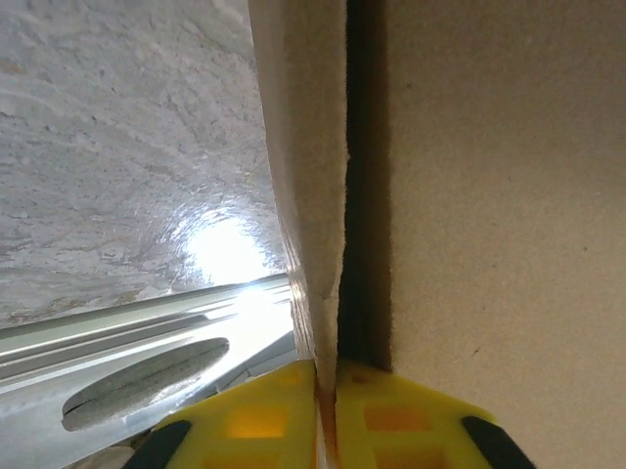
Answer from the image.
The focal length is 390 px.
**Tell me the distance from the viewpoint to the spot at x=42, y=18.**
97 millimetres

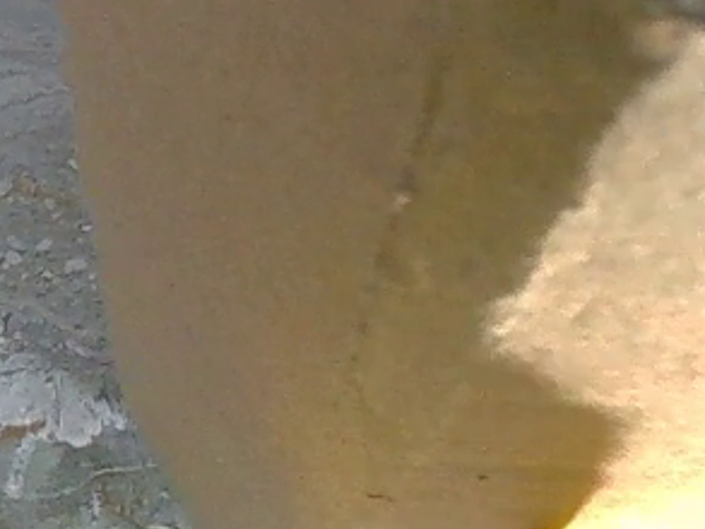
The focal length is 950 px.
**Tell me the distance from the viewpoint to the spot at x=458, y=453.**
80 millimetres

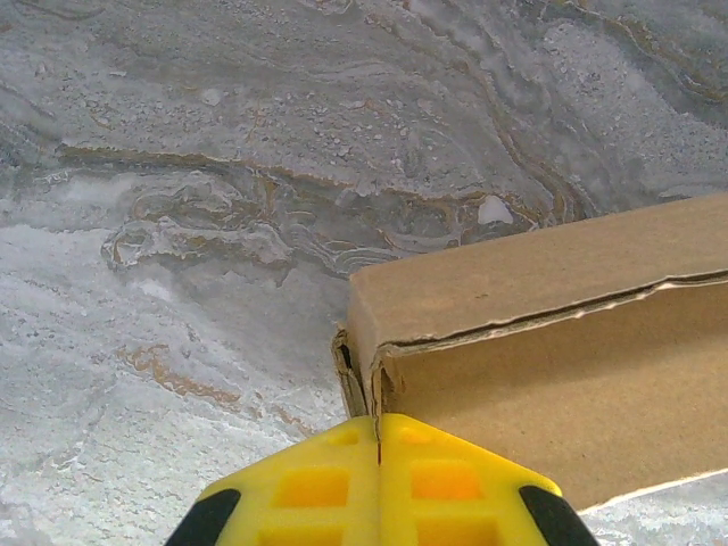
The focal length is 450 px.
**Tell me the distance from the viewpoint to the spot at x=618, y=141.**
279 millimetres

